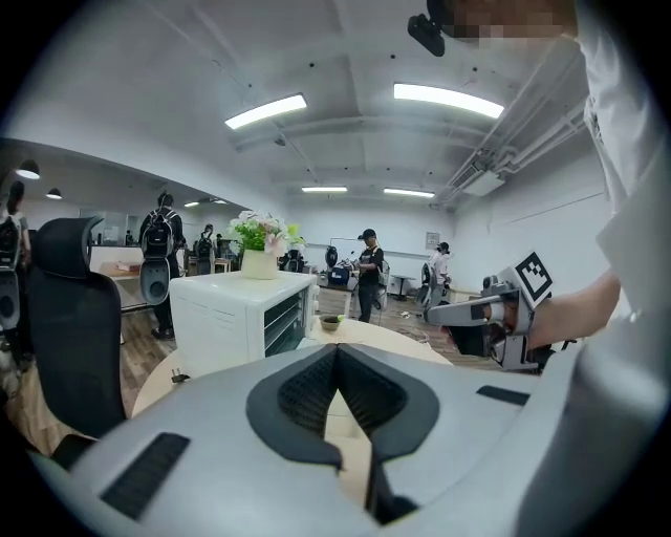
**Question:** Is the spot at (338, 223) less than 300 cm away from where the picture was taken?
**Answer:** nope

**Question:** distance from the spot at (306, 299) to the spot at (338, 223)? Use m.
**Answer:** 4.698 m

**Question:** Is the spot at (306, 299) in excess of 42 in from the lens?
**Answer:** nope

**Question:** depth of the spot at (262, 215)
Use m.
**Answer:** 0.396 m

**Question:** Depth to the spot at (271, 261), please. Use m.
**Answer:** 0.421 m

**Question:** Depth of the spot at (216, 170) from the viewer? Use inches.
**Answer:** 99.1 in

